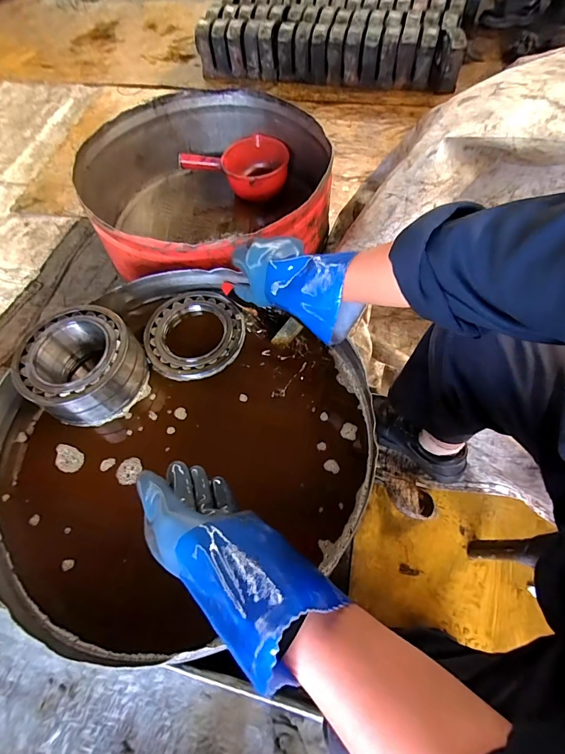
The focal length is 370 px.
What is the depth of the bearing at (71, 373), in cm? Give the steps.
Edge pixels: (11, 371), (149, 372)
Actual size ≈ 22.4 cm
Size in pixels = sqrt((149 - 11)^2 + (372 - 371)^2) = 138 px
Depth = focal length * actual size / size in pixels = 370 * 22.4 / 138 = 60.1 cm
